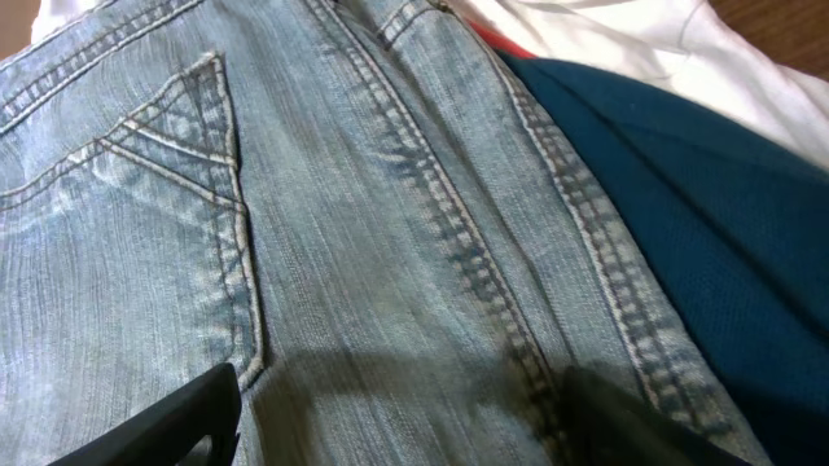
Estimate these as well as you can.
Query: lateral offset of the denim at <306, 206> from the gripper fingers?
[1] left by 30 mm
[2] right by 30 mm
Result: [1]
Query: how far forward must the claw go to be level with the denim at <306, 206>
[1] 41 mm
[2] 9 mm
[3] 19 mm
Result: [1]
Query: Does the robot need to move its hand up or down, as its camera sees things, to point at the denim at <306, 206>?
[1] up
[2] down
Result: [1]
